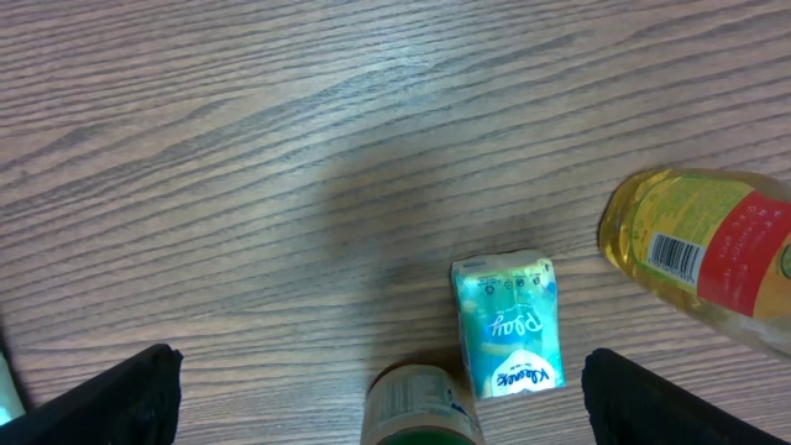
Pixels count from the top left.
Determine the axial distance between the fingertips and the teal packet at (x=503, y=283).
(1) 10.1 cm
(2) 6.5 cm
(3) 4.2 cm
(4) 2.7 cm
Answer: 1
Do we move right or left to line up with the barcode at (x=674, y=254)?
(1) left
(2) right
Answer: 2
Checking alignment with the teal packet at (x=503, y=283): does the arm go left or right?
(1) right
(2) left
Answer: 1
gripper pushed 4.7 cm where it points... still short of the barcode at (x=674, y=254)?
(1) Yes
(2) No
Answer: 1
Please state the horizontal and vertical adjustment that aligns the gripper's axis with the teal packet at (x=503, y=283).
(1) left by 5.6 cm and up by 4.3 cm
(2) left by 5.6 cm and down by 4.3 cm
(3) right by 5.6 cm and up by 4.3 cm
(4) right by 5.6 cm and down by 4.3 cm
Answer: 4
